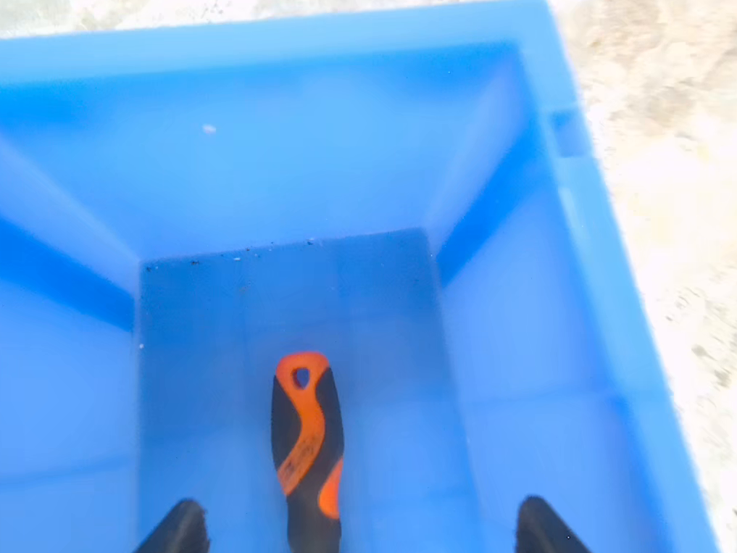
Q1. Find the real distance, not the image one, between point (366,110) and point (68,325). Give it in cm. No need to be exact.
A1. 11 cm

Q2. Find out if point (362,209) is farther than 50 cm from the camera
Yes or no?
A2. No

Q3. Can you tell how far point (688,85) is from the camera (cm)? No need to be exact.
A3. 25 cm

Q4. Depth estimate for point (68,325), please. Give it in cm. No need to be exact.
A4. 15 cm

